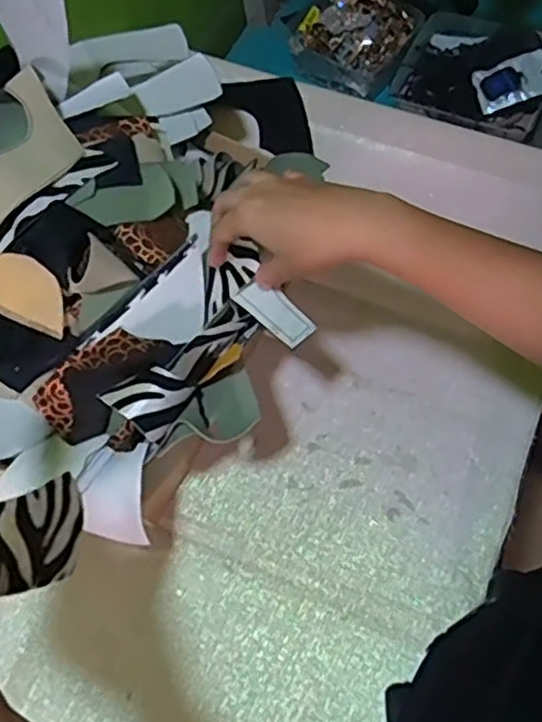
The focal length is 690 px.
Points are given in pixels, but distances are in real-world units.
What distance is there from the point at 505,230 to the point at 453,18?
41.1 cm

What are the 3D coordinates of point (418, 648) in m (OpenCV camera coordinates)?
(0.117, 0.219, 0.566)

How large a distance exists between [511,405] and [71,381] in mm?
383

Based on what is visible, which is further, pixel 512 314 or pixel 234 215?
pixel 234 215

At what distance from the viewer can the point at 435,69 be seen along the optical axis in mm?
892

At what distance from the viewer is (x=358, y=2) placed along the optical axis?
0.938 m

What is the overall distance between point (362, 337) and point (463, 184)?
0.707 ft

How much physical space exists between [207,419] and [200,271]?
11.1 cm

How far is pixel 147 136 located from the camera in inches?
22.97

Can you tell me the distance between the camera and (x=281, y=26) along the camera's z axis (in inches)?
40.69

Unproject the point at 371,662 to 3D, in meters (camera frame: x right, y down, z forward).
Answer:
(0.079, 0.228, 0.567)

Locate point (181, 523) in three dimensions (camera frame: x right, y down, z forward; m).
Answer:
(-0.074, 0.133, 0.620)

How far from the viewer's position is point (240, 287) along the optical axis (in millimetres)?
513

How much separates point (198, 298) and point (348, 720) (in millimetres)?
333

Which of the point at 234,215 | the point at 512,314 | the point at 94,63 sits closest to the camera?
the point at 512,314

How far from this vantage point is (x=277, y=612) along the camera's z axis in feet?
1.929

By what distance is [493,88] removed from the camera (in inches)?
33.36

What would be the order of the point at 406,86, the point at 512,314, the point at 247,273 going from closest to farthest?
the point at 512,314
the point at 247,273
the point at 406,86

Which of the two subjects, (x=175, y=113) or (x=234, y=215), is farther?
(x=175, y=113)

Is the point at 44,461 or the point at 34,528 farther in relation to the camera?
the point at 44,461

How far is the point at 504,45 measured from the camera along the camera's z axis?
2.892 ft

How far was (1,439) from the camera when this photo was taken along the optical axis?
1.778ft

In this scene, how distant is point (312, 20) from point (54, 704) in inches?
34.04
